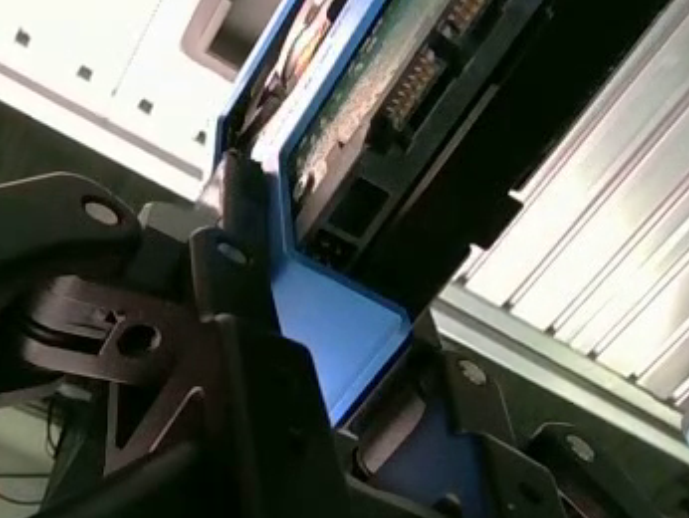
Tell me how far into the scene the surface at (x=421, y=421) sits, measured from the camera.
12.3 centimeters

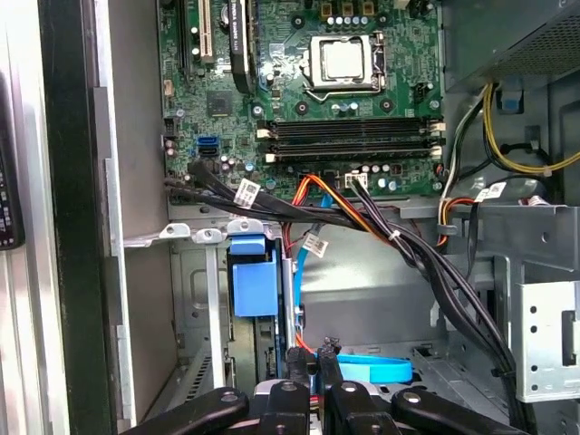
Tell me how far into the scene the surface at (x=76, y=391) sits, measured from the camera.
15.7 centimeters

